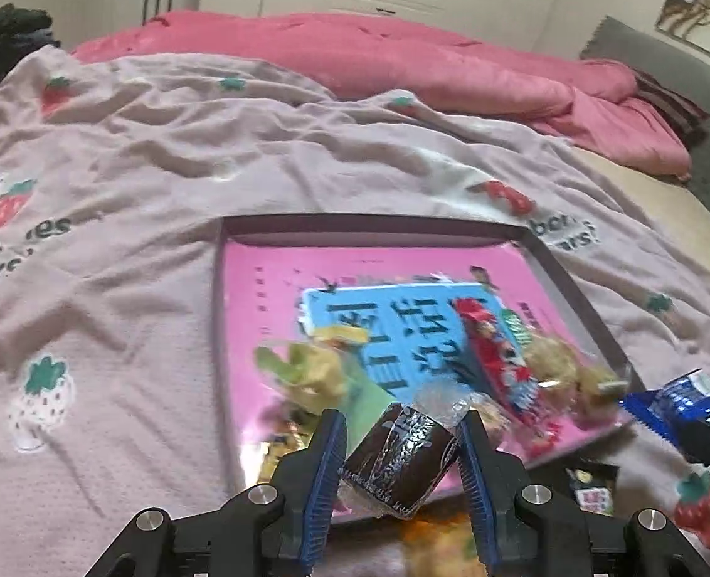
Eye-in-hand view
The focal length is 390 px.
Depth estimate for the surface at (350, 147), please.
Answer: 17.1 inches.
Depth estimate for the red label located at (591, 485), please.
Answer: 7.3 inches.
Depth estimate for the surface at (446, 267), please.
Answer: 13.4 inches.
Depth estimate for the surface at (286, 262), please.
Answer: 11.9 inches.
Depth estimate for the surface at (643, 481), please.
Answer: 8.1 inches.
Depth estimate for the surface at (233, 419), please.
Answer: 7.9 inches.
